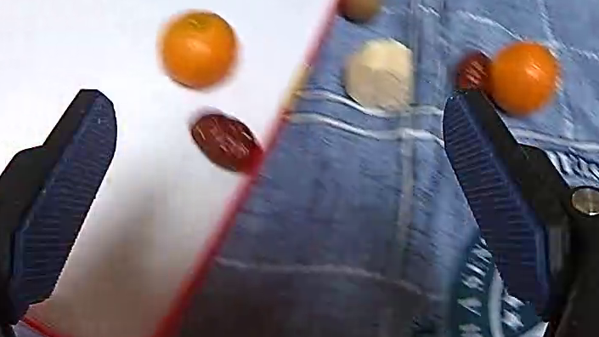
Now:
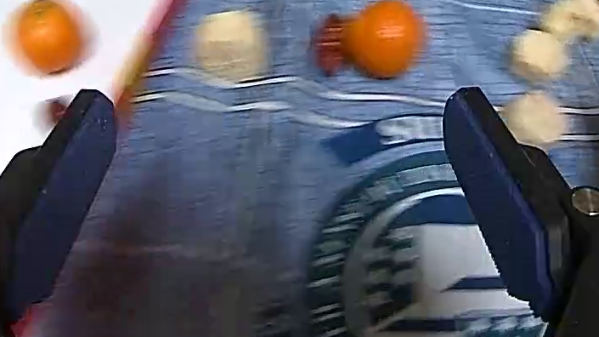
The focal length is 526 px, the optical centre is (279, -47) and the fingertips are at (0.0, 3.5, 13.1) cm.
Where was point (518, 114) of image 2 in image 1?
out of view
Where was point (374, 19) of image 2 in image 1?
[512, 60]
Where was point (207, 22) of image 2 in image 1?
[357, 50]
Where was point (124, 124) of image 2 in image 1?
[280, 144]
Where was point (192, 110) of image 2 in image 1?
[346, 134]
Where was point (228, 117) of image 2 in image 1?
[381, 143]
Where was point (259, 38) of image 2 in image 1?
[405, 69]
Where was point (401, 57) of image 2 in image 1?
[539, 96]
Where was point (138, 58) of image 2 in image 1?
[297, 80]
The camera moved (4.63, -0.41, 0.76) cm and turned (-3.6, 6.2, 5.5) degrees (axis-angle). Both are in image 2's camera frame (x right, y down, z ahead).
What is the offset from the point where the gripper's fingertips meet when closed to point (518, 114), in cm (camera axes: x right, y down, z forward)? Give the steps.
In image 1: out of view, so can't triangulate
Estimated depth ≈ 19.7 cm
Right of the camera ≈ 10.0 cm
Down from the camera ≈ 6.8 cm
Offset = (right, down, depth) − fingertips = (10.0, 6.8, 19.7) − (0.0, 3.5, 13.1) = (10.0, 3.3, 6.6) cm
Would the fingertips close on that exact spot? no
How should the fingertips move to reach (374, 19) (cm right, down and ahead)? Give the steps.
In image 1: (512, 60)
Lens distortion: too large to triangulate
Estimated depth ≈ 21.9 cm
Right of the camera = (x − centre x) × depth / focal length = (374 − 279) × 21.9 / 526 = 4.0 cm
Down from the camera = (y − centre y) × depth / focal length = (19 − (-47)) × 21.9 / 526 = 2.7 cm
Offset = (right, down, depth) − fingertips = (4.0, 2.7, 21.9) − (0.0, 3.5, 13.1) = (4.0, -0.8, 8.8) cm
Would the fingertips close on that exact spot? no
